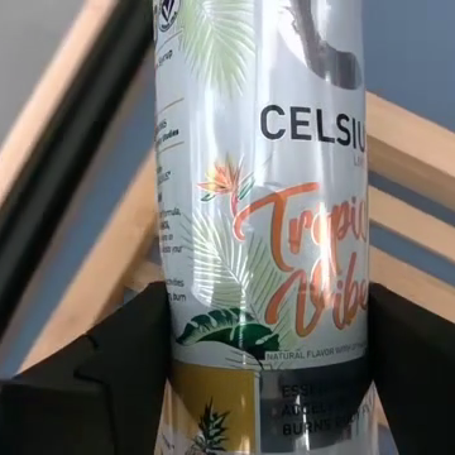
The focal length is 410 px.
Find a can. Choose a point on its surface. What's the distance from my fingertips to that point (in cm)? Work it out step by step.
Where the fingertips would meet: at (266, 303), depth ~ 11.0 cm
Can: at (259, 86), depth ~ 8.3 cm
Ahead = object depth - fingertip depth = 8.3 - 11.0 = -2.7 cm
Right of the fingertips ~ -0.4 cm
Down from the fingertips ~ -4.9 cm
Distance = sqrt(ahead**2 + right**2 + down**2) = sqrt((-2.7)**2 + (-0.4)**2 + (-4.9)**2) = 5.6 cm
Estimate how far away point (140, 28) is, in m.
0.201
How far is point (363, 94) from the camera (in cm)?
9.6
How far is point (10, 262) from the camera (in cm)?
17.5
